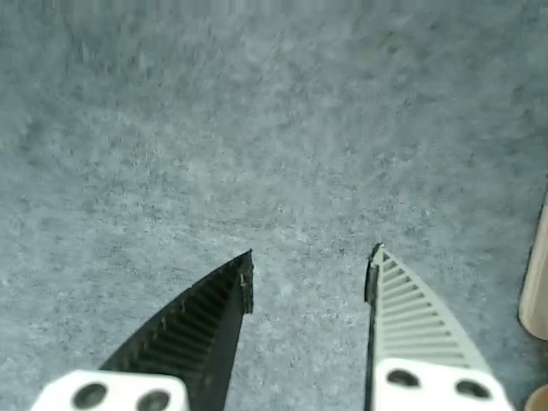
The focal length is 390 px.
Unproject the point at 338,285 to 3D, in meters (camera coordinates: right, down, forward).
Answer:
(0.035, 0.043, 0.208)

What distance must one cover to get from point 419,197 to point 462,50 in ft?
0.233

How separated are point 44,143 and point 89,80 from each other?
0.042m

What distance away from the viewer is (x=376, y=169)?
0.194 metres

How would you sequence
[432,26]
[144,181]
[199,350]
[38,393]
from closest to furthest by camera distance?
1. [199,350]
2. [432,26]
3. [144,181]
4. [38,393]

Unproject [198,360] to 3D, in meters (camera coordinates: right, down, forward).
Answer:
(-0.017, 0.035, 0.088)

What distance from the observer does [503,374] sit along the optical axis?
212mm

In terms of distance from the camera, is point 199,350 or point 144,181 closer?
point 199,350

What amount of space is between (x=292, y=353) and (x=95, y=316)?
114mm

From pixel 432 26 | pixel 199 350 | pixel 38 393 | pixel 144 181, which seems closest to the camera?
pixel 199 350

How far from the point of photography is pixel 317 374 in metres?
0.220

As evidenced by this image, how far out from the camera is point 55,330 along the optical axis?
0.226 meters

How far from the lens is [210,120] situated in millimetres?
195

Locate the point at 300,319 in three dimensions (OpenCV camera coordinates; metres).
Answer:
(0.015, 0.063, 0.214)

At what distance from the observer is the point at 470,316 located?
207 millimetres

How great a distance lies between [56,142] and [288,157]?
0.122 m

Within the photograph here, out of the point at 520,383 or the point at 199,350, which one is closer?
the point at 199,350

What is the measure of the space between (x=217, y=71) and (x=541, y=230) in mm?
179

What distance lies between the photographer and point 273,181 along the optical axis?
0.199m

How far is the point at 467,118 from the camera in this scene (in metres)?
0.187

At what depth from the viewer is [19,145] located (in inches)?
8.06

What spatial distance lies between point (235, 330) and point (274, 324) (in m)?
0.102

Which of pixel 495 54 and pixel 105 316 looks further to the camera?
pixel 105 316
